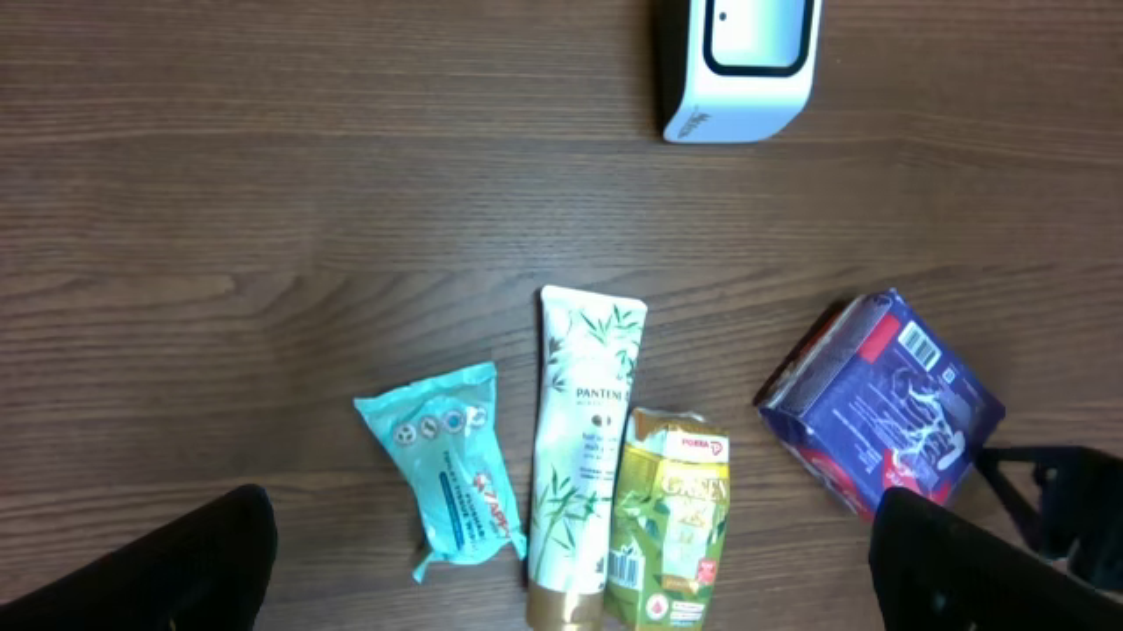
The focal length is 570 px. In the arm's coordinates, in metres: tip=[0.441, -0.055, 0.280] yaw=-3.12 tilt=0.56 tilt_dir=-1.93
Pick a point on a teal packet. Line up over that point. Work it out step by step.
Teal packet: at (430, 419)
Going straight down, the gripper lands at: (465, 395)
Offset right in the image ≈ -0.020 m
Offset up in the image ≈ -0.014 m
Image right, in the arm's axes = (cos(yaw), sin(yaw)) = (cos(-3.12), sin(-3.12)) = (-1.000, -0.022)
Image up, in the arm's axes = (-sin(yaw), cos(yaw)) = (0.022, -1.000)
Move = offset right × image right + offset up × image up = -0.020 × (-1.000, -0.022) + (-0.014) × (0.022, -1.000) = (0.020, 0.014) m
Target = tip + move = (0.441, -0.055) + (0.020, 0.014) = (0.461, -0.041) m
Length of the move = √(0.020² + 0.014²) = 0.024 m
Lined up to begin with (within 0.02 m)? 0.024 ≥ 0.02, so no
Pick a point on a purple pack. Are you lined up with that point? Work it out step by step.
Purple pack: at (879, 411)
Going straight down, the gripper lands at: (465, 395)
Offset right in the image ≈ 0.265 m
Offset up in the image ≈ -0.009 m
Image right, in the arm's axes = (cos(yaw), sin(yaw)) = (cos(-3.12), sin(-3.12)) = (-1.000, -0.022)
Image up, in the arm's axes = (-sin(yaw), cos(yaw)) = (0.022, -1.000)
Move = offset right × image right + offset up × image up = 0.265 × (-1.000, -0.022) + (-0.009) × (0.022, -1.000) = (-0.265, 0.003) m
Target = tip + move = (0.441, -0.055) + (-0.265, 0.003) = (0.176, -0.052) m
Length of the move = √((-0.265)² + 0.003²) = 0.265 m
Lined up (within 0.02 m)? 0.265 ≥ 0.02, so no
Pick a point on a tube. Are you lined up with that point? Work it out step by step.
Tube: at (590, 321)
Going straight down, the gripper lands at: (465, 395)
Offset right in the image ≈ 0.080 m
Offset up in the image ≈ 0.048 m
Image right, in the arm's axes = (cos(yaw), sin(yaw)) = (cos(-3.12), sin(-3.12)) = (-1.000, -0.022)
Image up, in the arm's axes = (-sin(yaw), cos(yaw)) = (0.022, -1.000)
Move = offset right × image right + offset up × image up = 0.080 × (-1.000, -0.022) + 0.048 × (0.022, -1.000) = (-0.079, -0.050) m
Target = tip + move = (0.441, -0.055) + (-0.079, -0.050) = (0.362, -0.105) m
Length of the move = √((-0.079)² + (-0.050)²) = 0.093 m
Lined up (within 0.02 m)? 0.093 ≥ 0.02, so no
